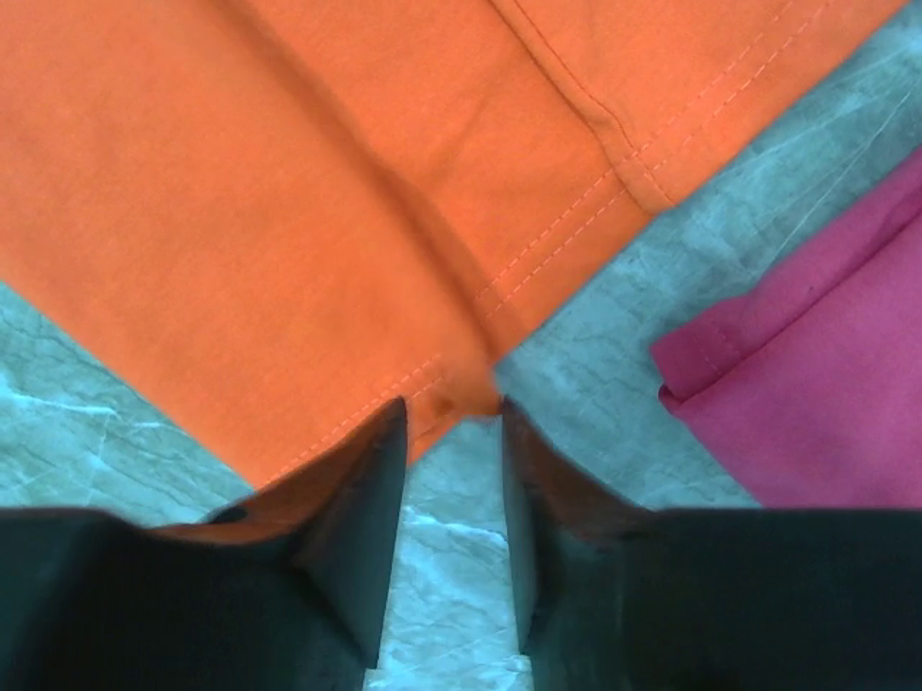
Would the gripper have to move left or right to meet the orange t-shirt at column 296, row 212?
Left
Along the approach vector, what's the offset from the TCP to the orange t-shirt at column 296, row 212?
4.1 centimetres
